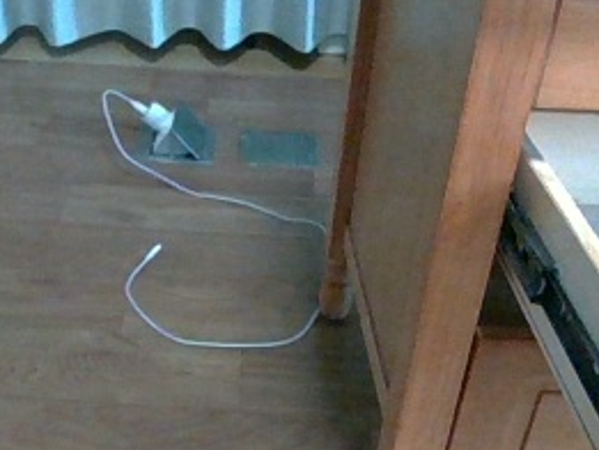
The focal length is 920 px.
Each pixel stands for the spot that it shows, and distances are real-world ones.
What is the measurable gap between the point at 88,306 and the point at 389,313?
0.451 metres

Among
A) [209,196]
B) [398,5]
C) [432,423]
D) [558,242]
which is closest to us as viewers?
[558,242]

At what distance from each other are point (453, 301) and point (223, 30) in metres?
1.215

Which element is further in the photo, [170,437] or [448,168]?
[170,437]

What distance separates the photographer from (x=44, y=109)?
1.484 metres

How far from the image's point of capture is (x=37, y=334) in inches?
38.35

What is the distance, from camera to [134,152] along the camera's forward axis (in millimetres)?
1376

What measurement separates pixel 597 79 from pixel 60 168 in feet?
3.151

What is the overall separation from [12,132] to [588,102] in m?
1.089

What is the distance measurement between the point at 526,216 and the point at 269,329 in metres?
0.539

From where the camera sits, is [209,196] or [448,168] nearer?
[448,168]

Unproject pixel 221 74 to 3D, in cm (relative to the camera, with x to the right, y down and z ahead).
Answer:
(-14.4, -27.0, 166.9)

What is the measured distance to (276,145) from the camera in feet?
4.688

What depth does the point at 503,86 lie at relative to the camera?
488mm

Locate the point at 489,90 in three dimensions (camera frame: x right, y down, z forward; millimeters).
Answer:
(97, -69, 489)

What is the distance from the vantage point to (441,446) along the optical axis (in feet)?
2.082

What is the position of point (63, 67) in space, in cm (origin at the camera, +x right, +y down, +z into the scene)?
(-43.0, -28.5, 164.8)

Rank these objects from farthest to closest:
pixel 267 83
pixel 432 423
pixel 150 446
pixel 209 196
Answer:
pixel 267 83
pixel 209 196
pixel 150 446
pixel 432 423

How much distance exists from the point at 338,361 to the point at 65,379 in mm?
289

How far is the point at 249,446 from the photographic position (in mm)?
857

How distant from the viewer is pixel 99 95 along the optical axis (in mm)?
1557

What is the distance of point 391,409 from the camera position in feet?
2.146

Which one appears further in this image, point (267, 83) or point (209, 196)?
point (267, 83)
